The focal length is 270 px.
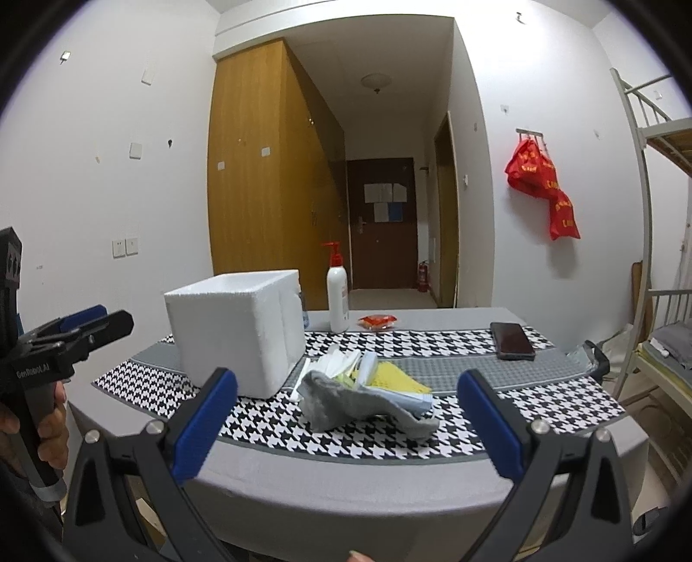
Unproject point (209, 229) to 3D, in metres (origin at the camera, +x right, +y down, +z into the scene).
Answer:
(-0.985, -0.464, 1.691)

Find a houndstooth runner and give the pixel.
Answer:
(562, 406)

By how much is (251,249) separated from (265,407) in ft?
4.96

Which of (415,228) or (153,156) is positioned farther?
(415,228)

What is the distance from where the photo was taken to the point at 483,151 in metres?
1.28

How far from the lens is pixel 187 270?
1479 millimetres

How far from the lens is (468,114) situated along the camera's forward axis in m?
1.37

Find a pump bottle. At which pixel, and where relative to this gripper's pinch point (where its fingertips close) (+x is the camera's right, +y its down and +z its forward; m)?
(337, 298), offset (-0.022, -0.026, 0.446)

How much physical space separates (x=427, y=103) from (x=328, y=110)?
124.3 centimetres

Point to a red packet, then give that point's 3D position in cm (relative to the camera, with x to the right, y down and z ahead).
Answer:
(376, 321), at (6.8, 6.1, 59.2)

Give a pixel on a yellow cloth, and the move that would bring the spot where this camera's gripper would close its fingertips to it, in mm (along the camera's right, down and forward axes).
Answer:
[396,376], offset (73, 86, 246)

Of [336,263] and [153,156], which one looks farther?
[153,156]

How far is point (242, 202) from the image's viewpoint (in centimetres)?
160.5

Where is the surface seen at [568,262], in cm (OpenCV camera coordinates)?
(139.9, -20.1, 122.2)

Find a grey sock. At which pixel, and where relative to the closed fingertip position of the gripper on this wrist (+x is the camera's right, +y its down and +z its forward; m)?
(346, 402), offset (-0.001, 0.083, 0.147)

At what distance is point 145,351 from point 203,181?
4.966ft

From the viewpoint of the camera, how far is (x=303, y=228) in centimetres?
200.7

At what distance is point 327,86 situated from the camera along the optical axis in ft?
7.19

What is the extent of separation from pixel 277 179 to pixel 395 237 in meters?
2.70

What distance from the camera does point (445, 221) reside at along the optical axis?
108.34 inches

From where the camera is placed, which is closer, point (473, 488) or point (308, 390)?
point (473, 488)

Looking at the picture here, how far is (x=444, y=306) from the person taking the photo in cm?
298.4

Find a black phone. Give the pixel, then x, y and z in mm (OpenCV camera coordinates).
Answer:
(513, 342), at (326, 94, 440)
